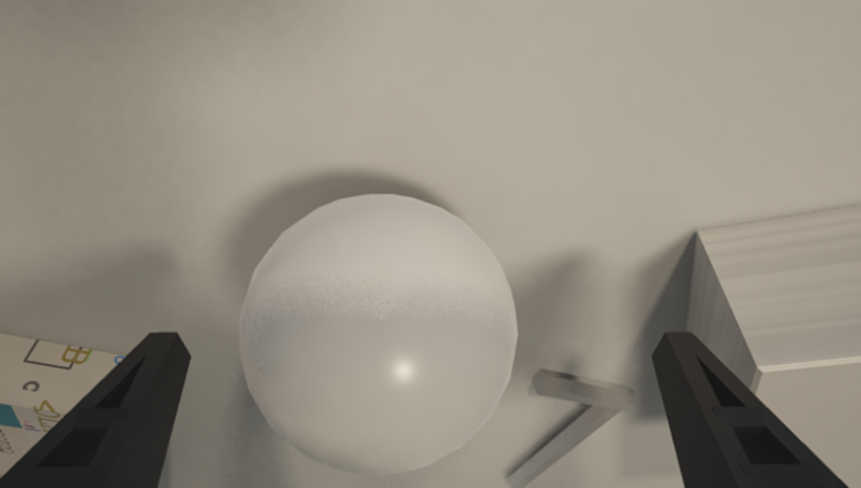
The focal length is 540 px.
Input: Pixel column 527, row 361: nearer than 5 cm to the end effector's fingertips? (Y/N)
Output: N
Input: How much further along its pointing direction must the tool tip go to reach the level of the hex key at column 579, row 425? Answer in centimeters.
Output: about 2.7 cm
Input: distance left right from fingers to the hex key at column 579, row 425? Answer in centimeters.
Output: 5.5 cm to the right
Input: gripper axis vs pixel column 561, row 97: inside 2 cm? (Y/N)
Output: N
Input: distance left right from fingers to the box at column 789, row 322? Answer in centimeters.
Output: 7.3 cm to the right
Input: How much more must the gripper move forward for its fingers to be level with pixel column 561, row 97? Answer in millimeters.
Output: about 35 mm
